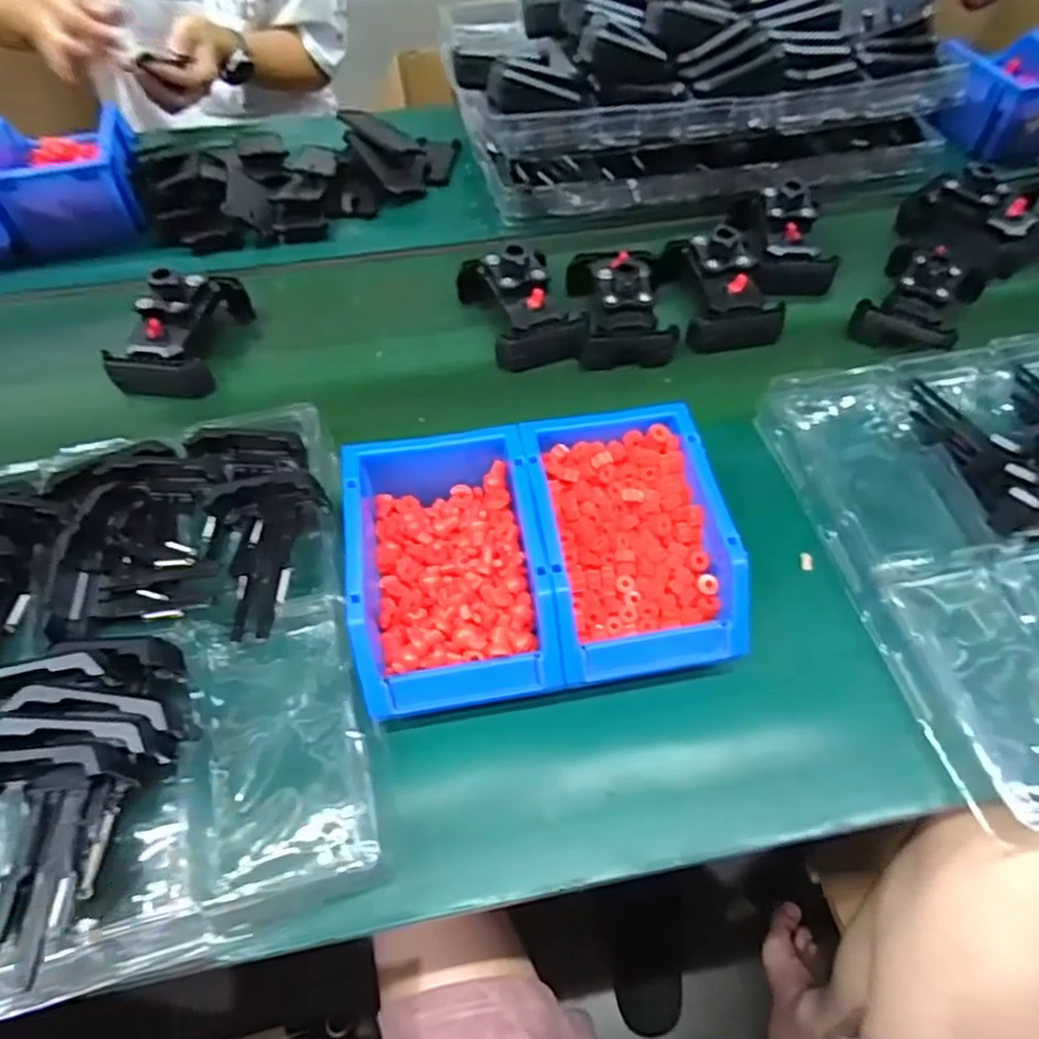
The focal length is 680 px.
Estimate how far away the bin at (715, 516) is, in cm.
46.4
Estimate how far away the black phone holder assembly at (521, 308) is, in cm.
63.5
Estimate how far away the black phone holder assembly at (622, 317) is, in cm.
64.3
